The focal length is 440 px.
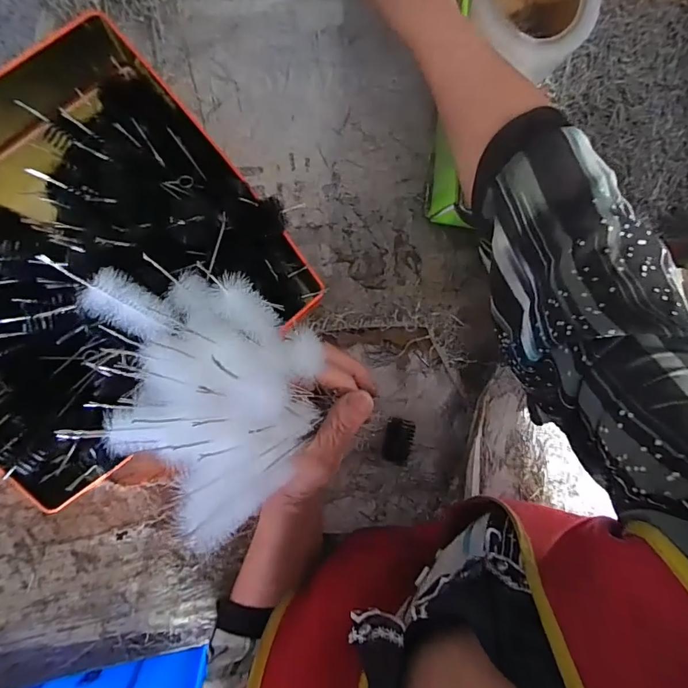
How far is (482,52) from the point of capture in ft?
0.888

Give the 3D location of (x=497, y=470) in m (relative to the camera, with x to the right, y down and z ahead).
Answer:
(0.146, 0.120, 0.420)

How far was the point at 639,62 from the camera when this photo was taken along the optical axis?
417 millimetres

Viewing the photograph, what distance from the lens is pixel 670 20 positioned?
430 mm

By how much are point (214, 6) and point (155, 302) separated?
1.049 ft

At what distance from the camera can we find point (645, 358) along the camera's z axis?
20.0 centimetres

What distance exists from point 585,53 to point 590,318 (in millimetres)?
338

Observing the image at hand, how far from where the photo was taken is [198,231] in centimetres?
31.0

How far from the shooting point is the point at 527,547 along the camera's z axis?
252mm

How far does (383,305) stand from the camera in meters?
0.396

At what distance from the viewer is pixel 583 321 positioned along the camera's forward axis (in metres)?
0.216

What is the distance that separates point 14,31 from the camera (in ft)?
1.150

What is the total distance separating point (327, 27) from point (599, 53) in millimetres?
252

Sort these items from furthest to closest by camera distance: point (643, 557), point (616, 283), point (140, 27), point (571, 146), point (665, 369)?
1. point (140, 27)
2. point (571, 146)
3. point (616, 283)
4. point (665, 369)
5. point (643, 557)

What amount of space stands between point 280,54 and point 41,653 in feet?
1.782

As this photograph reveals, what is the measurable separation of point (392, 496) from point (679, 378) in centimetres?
26.9

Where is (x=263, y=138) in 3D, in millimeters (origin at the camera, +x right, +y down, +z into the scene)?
(-69, -177, 381)

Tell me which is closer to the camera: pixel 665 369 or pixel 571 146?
pixel 665 369

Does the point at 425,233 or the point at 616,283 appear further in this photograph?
the point at 425,233

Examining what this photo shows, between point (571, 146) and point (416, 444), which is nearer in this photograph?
point (571, 146)

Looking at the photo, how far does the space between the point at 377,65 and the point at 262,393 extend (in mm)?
339

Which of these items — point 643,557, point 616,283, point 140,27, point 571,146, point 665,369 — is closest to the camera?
point 643,557

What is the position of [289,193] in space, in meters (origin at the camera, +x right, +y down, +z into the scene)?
(-0.047, -0.131, 0.384)
